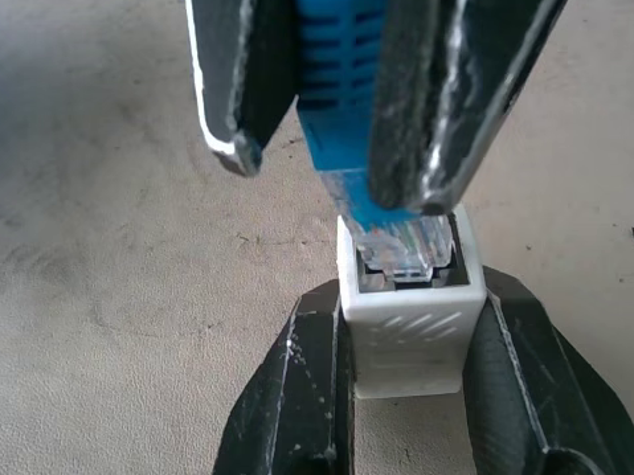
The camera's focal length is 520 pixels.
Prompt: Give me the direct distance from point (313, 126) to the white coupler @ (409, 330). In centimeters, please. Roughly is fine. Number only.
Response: 4

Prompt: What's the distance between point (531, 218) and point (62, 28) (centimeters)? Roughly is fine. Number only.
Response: 16

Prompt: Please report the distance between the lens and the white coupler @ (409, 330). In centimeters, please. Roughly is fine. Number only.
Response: 8

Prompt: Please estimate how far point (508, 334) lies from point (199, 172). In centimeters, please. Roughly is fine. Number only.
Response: 9

